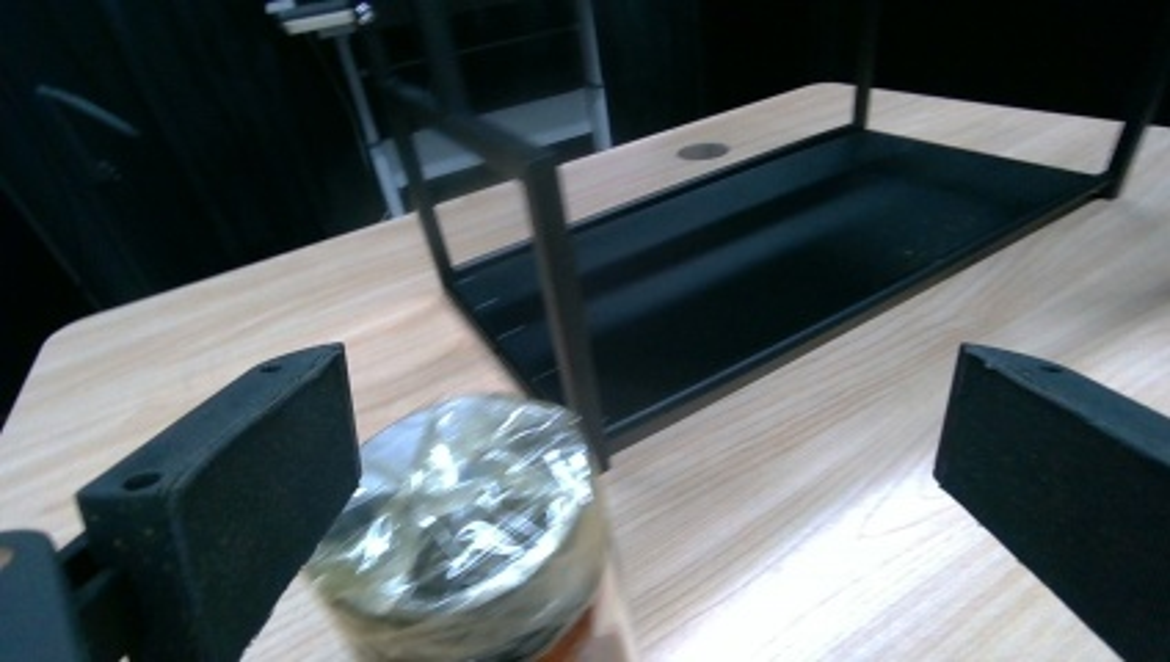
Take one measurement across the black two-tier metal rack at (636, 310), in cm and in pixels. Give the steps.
Real size: about 38.3 cm
Edges: (443, 277), (1127, 167)
Size in the image = sqrt((1127 - 443)^2 + (277 - 167)^2) = 693 px
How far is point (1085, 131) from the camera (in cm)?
41.7
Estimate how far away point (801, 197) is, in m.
0.380
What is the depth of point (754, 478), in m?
0.194
